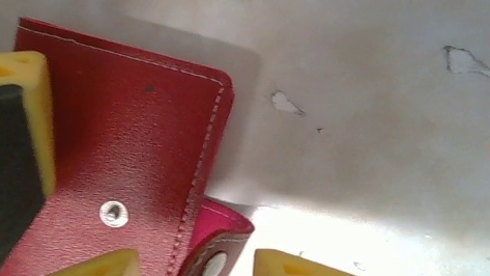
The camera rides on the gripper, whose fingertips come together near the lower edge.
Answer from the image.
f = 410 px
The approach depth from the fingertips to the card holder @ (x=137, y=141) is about 0.043 m.
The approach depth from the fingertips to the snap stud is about 0.037 m.
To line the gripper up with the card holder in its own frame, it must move 0.009 m up.
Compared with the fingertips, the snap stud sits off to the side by 0.027 m left.
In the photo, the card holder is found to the left of the gripper.
